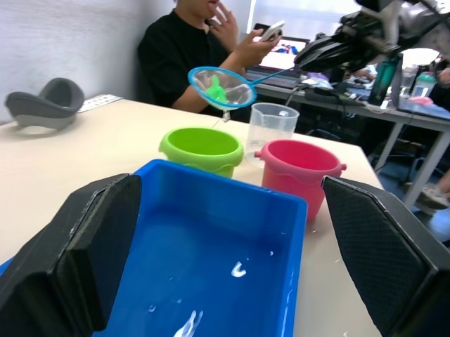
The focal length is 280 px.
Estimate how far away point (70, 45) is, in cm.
74.3
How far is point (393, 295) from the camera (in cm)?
6.4
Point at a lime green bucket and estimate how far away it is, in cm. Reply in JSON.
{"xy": [200, 147], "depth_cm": 46.5}
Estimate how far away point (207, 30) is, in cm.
101.4
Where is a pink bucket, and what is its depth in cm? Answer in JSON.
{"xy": [296, 168], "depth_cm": 35.8}
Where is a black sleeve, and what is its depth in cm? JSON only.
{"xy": [164, 71], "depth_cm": 92.7}
